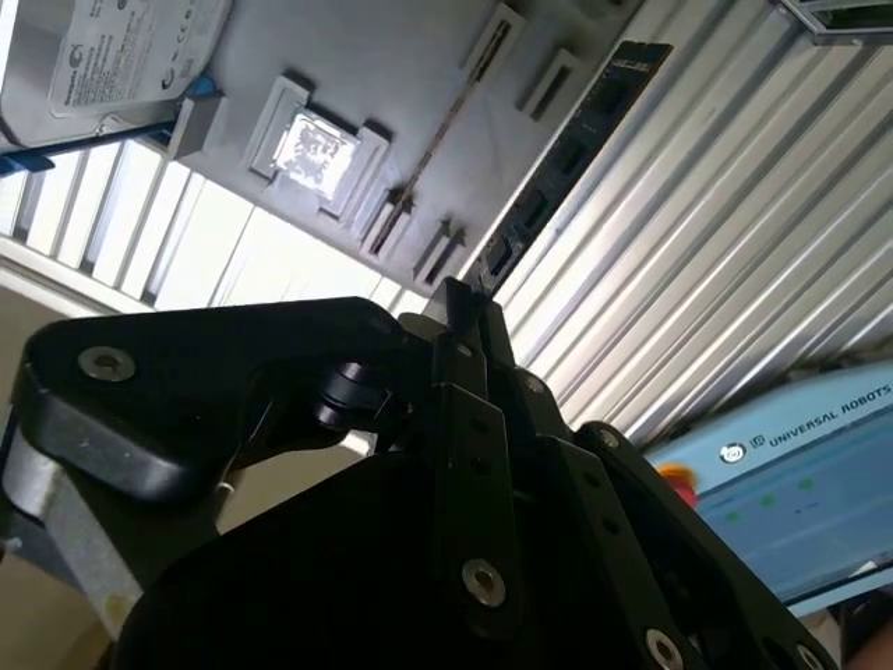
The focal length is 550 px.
The real-world width of the square silver processor is close to 0.04 metres.
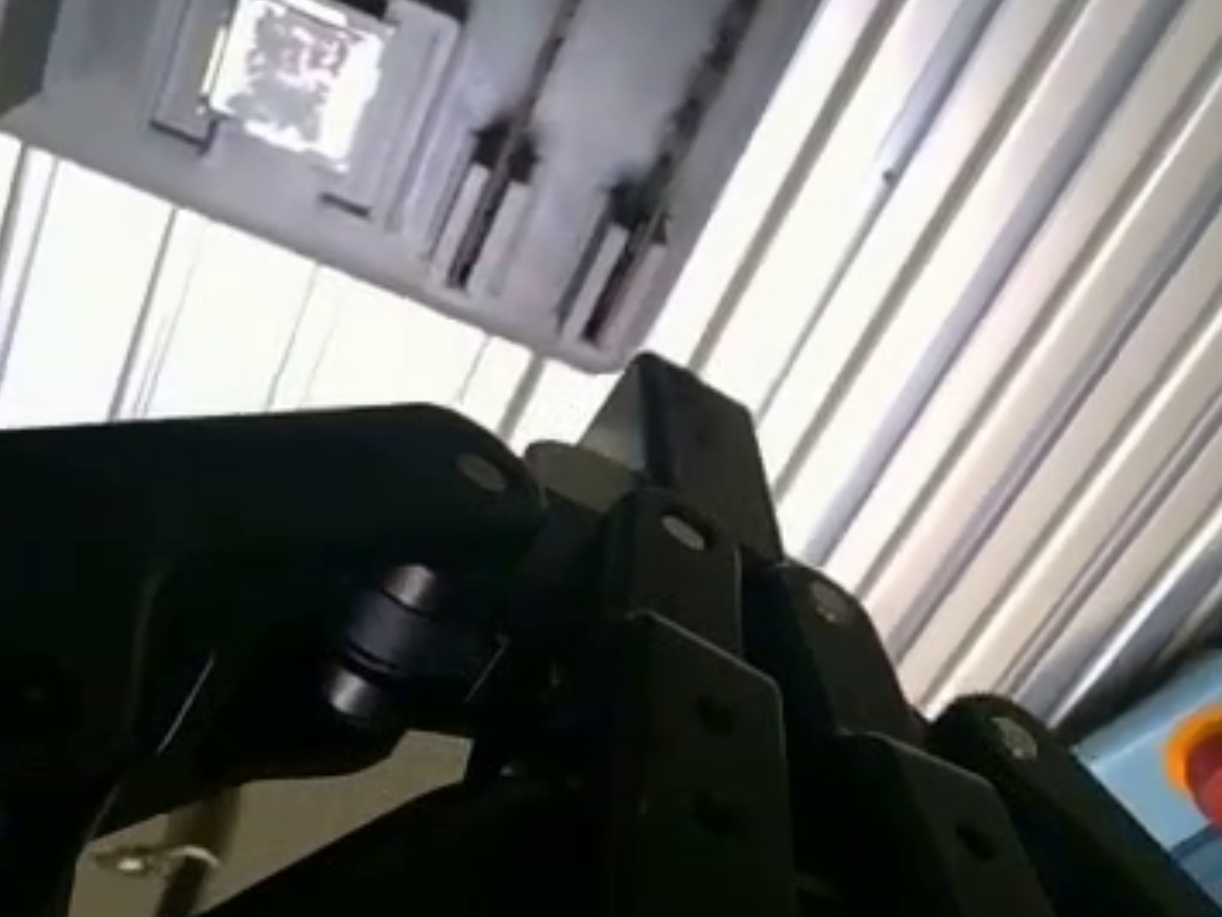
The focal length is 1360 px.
The real-world width of the square silver processor chip is close to 0.04 metres.
